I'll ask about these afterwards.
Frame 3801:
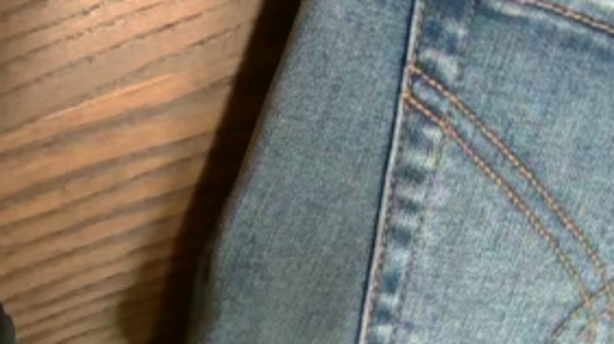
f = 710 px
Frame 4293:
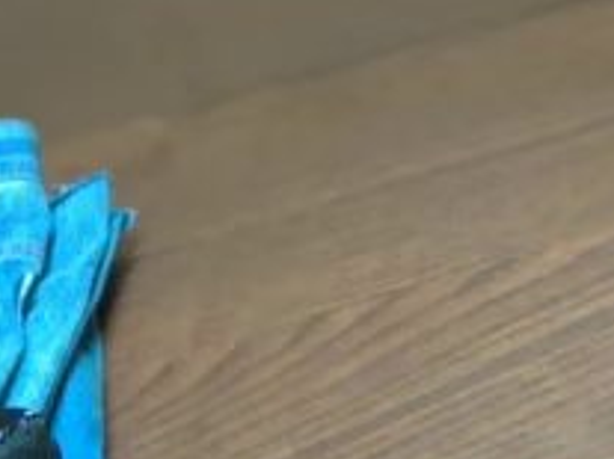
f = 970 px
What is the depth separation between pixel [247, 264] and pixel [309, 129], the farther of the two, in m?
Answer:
0.10 m
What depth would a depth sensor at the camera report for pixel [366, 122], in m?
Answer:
0.55 m
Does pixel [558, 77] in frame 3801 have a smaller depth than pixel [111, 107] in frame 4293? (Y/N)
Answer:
Y
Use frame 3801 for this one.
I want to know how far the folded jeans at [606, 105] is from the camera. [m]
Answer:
0.17 m
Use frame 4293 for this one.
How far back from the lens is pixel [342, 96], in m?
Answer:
0.59 m
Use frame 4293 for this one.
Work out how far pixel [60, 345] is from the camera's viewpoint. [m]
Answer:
0.39 m
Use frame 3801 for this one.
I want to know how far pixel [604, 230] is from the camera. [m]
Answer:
0.18 m
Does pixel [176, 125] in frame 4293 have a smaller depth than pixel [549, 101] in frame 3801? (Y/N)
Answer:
N
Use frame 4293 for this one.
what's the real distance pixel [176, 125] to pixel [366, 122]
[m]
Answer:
0.13 m
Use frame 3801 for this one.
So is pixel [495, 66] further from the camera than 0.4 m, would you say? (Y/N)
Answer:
N
